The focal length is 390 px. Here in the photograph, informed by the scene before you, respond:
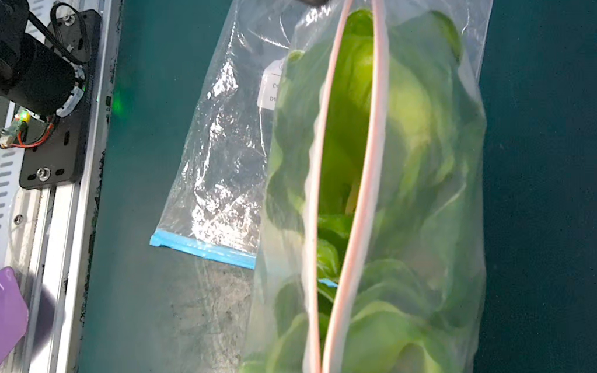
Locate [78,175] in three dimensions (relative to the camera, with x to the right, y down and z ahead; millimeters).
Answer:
(-226, -10, 408)

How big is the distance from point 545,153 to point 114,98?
42.4 cm

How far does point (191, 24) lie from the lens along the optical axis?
44.4 cm

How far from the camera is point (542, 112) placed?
30.4 centimetres

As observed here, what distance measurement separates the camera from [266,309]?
5.27 inches

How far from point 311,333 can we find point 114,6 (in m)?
0.504

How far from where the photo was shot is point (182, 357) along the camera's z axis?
329mm

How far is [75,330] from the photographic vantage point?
1.205 feet

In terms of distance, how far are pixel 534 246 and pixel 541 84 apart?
124 millimetres

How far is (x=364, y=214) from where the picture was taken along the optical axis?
0.101 meters

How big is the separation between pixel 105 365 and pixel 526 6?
1.538 feet

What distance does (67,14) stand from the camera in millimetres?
488

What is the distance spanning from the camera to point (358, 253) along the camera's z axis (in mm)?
99

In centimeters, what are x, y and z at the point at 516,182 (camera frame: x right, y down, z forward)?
(16.6, -0.3, 29.5)

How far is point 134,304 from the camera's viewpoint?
357mm

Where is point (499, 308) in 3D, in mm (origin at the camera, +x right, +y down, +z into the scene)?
(141, 79, 272)
